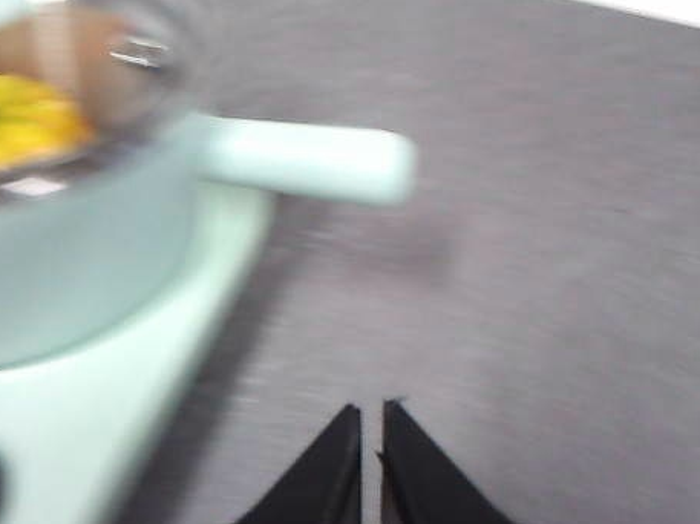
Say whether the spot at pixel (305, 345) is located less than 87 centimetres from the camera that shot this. Yes.
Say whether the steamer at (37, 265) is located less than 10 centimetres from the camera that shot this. No.
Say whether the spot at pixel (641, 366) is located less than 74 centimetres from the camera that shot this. Yes.
